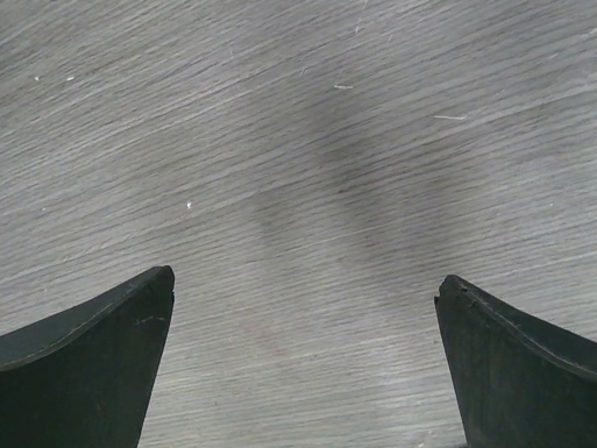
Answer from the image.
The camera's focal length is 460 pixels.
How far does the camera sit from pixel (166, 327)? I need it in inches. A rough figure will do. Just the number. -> 6
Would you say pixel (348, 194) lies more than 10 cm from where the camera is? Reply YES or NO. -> YES
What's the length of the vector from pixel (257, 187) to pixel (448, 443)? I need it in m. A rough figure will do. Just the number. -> 0.15
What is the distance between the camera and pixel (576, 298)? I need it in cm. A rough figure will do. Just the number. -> 19
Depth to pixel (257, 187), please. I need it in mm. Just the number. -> 218
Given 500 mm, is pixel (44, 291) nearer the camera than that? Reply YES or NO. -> YES
